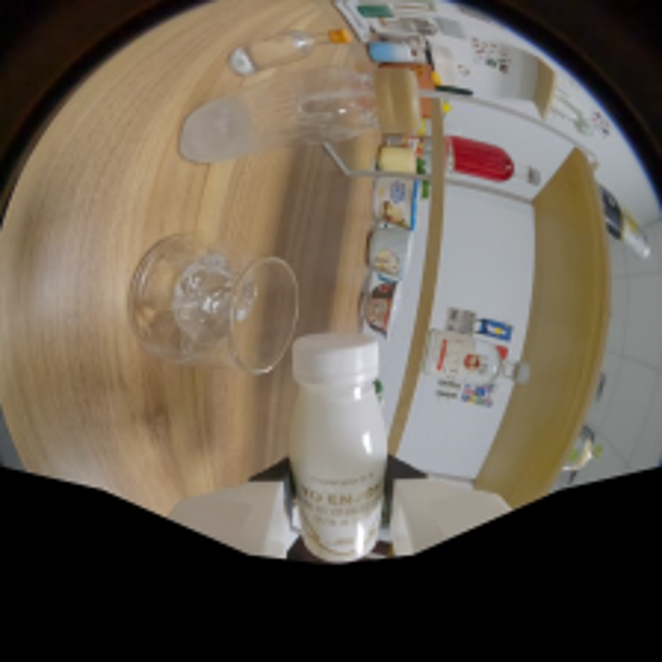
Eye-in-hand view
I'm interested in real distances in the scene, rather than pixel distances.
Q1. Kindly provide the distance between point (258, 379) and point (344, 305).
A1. It's about 27.2 centimeters.

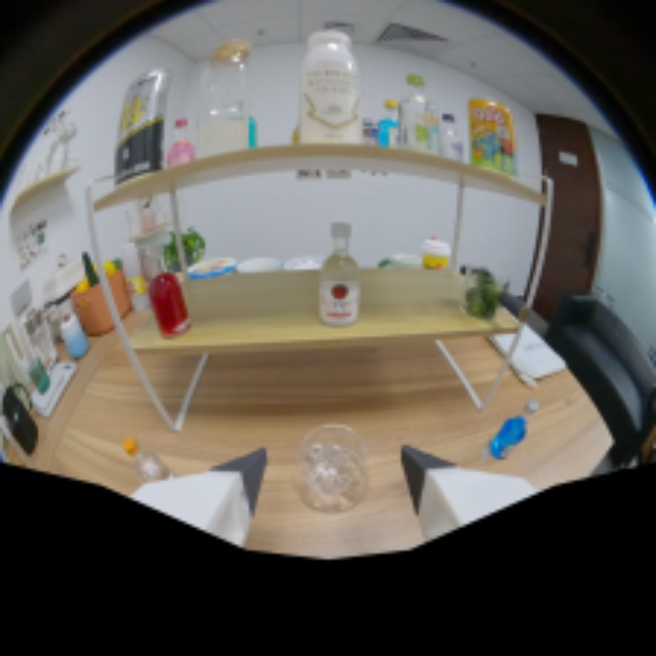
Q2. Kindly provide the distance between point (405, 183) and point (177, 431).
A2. It's about 215.3 centimeters.

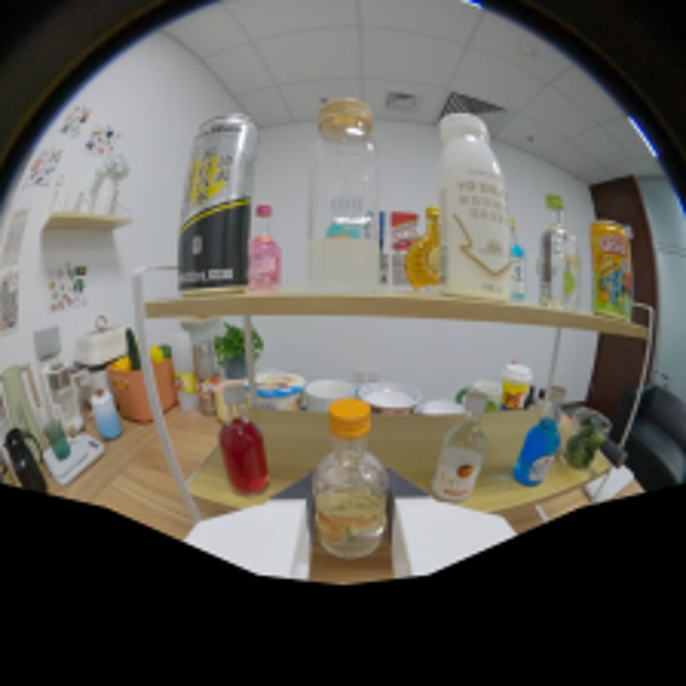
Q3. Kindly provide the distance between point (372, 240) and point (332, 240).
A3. It's about 2.4 centimeters.

